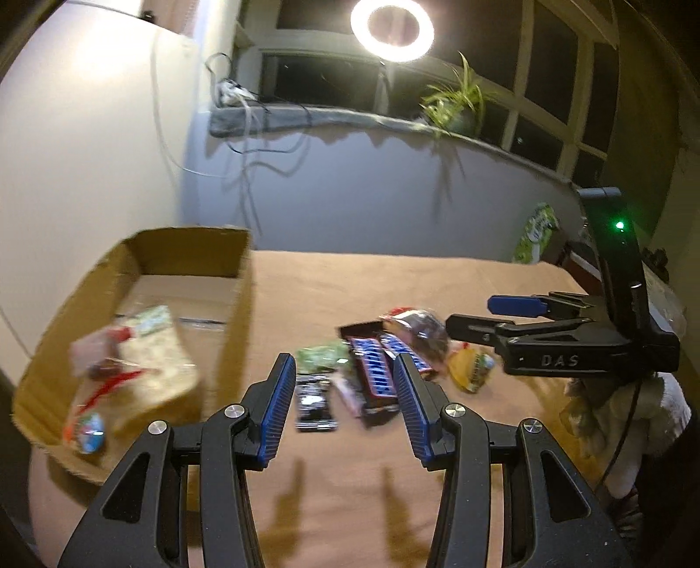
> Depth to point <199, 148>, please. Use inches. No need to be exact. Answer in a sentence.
From the viewpoint of this photo, point <199, 148> is 22 inches away.
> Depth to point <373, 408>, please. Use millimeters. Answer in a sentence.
Seen from the camera, point <373, 408> lies at a depth of 188 millimeters.
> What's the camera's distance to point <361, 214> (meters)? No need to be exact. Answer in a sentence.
The camera is separated from point <361, 214> by 0.76 meters.
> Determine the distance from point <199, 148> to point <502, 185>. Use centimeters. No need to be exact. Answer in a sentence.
The vector from point <199, 148> to point <502, 185> has a length of 94 centimeters.
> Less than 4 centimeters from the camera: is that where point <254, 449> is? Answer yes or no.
no
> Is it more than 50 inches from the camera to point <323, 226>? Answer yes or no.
no
